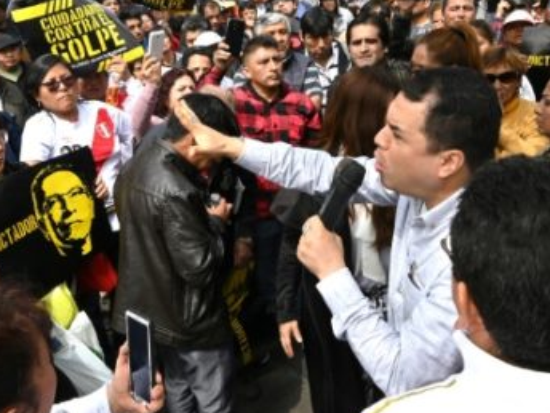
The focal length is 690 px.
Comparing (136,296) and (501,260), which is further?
(136,296)

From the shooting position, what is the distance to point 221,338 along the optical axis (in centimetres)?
303

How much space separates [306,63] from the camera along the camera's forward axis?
5920mm

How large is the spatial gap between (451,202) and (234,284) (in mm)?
2024

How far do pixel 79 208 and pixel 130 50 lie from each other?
2.61 m

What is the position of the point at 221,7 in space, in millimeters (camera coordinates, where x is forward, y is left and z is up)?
(10955, 852, 3112)

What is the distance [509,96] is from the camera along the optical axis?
4175 mm

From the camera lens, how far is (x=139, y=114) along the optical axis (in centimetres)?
479

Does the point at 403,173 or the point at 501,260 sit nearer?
the point at 501,260

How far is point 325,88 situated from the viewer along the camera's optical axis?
234 inches

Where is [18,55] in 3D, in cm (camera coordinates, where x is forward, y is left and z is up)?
(593, 222, 130)

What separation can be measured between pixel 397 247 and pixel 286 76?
3635 millimetres

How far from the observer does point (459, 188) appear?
213cm

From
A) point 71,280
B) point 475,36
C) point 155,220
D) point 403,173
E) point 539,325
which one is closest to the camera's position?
point 539,325

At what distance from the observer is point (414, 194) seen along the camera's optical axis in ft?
7.12

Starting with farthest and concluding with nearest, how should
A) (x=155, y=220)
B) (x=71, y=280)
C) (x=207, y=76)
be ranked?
(x=207, y=76)
(x=71, y=280)
(x=155, y=220)

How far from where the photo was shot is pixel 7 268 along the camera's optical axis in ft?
9.55

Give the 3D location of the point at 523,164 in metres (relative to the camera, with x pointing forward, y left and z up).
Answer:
(1.29, -0.45, 0.08)

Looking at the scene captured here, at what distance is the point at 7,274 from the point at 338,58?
4725mm

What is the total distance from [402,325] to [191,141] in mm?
1178

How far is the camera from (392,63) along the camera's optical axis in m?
4.03

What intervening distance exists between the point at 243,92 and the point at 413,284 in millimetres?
2790

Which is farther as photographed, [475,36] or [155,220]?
[475,36]
